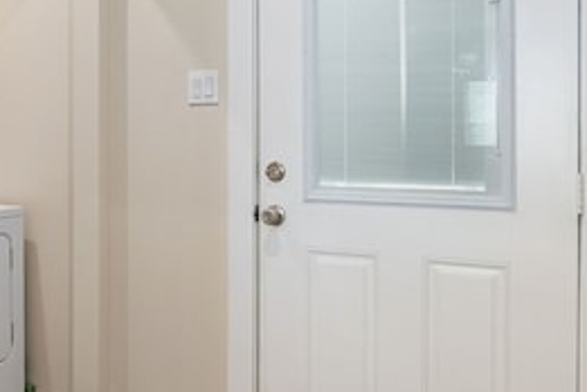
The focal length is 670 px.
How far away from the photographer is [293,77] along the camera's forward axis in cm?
210

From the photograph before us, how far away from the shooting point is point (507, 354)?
198cm

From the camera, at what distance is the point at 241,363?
7.20ft

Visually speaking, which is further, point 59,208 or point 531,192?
point 59,208

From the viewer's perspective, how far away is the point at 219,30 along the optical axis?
7.10ft

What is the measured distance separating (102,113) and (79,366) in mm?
916

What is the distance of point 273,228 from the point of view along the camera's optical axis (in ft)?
7.09

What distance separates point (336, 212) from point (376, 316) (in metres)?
0.32

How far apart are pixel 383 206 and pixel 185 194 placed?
0.64 metres

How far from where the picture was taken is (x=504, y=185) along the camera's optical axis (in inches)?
77.3

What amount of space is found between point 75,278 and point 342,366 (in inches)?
37.8

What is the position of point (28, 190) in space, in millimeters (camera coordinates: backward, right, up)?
(-2473, -1029, 18)

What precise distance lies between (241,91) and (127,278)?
2.59ft

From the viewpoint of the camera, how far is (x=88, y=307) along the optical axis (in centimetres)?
233

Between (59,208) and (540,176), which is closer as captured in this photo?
(540,176)

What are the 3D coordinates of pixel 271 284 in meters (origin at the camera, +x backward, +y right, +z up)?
(-2.17, -0.08, -0.28)

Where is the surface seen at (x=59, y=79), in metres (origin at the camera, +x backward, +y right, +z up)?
(-2.39, -0.87, 0.44)

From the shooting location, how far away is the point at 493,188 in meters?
1.98

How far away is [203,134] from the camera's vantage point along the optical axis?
87.2 inches

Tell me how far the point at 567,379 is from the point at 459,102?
2.46 feet
